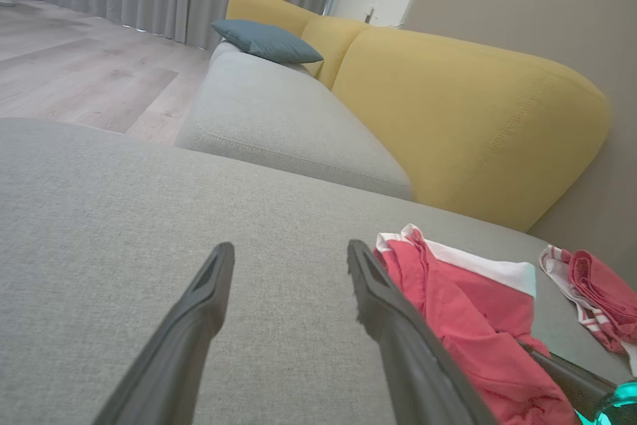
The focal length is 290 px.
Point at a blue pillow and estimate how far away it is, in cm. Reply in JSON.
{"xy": [263, 40], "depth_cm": 145.9}
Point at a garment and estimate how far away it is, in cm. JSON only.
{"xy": [450, 297], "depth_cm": 21.0}
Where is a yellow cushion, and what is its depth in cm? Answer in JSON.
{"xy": [486, 117], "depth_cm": 60.3}
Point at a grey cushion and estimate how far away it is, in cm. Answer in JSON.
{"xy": [72, 217], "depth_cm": 22.6}
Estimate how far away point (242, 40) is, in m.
1.454
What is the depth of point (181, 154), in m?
0.380
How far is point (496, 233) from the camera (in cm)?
50.7
